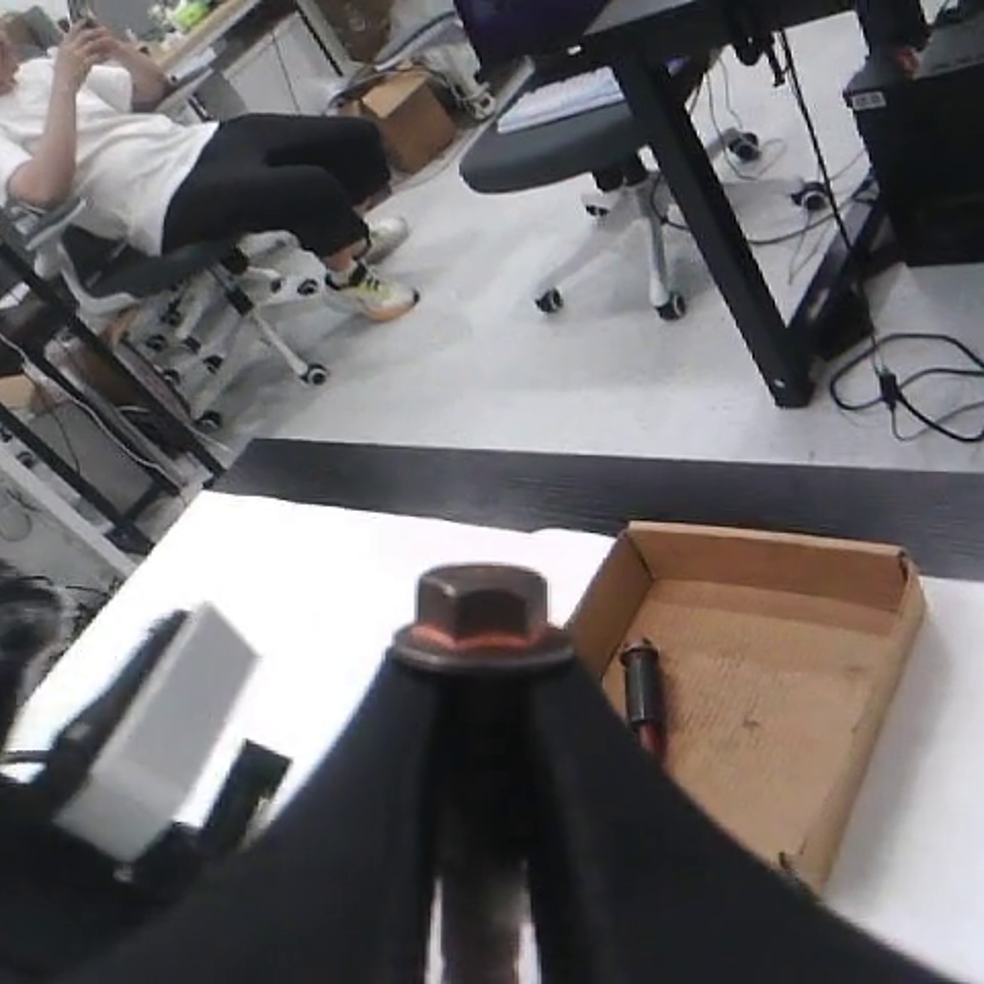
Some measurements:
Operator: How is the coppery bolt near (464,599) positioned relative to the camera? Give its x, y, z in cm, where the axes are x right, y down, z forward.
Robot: (-0.1, 1.6, 10.6)
